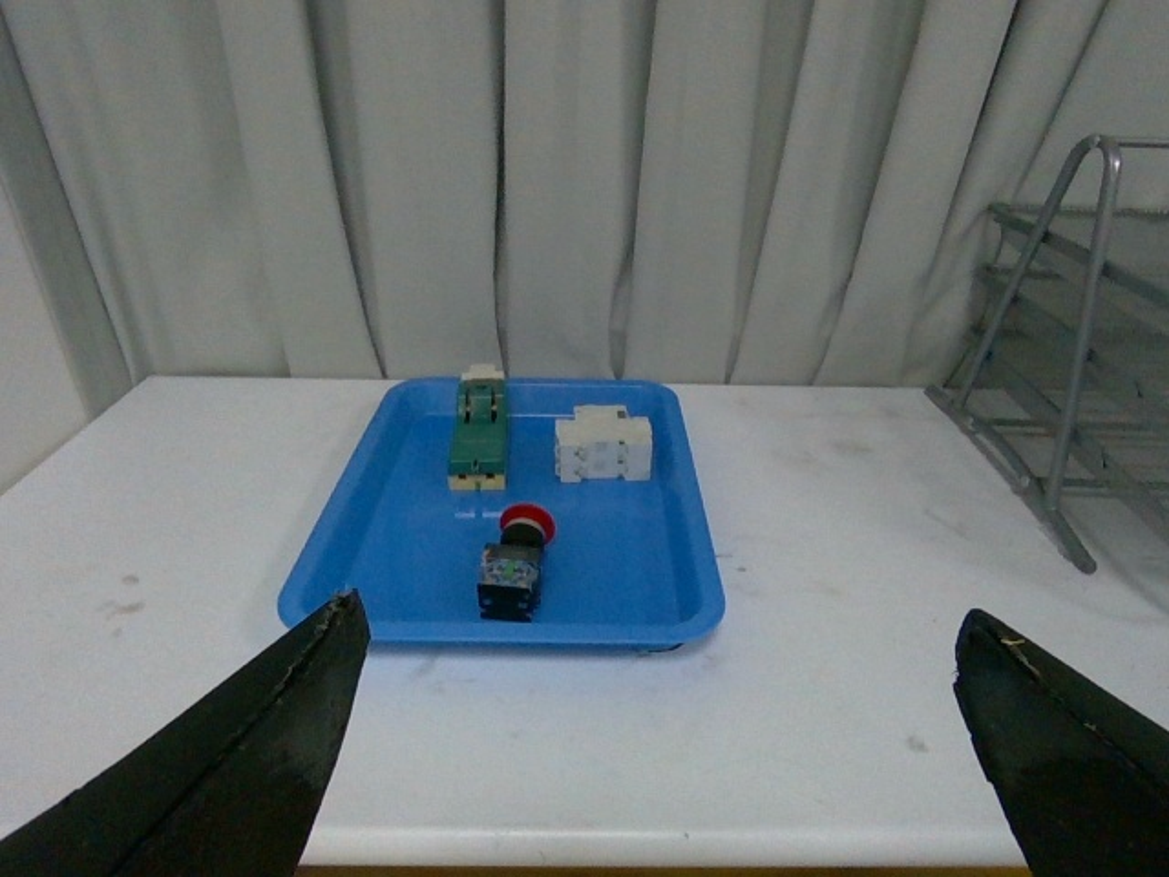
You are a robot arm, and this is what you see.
Input: Is the part of the blue tray at [375, 530] lost if only the right half of the frame is kept?
Output: yes
Input: Where would you grab the blue tray at [375, 530], its left or right side, to pull it out toward the nearest side edge of the image?
Output: left
